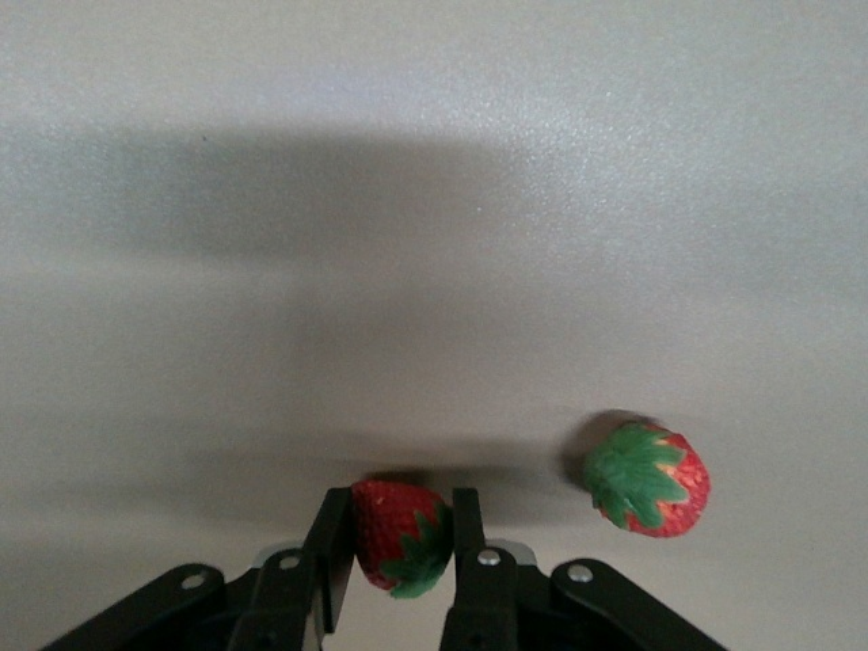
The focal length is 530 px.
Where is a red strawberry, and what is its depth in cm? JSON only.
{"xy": [402, 518], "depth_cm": 14.2}
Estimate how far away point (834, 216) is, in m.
0.139
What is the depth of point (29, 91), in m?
0.133
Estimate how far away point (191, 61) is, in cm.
13.1
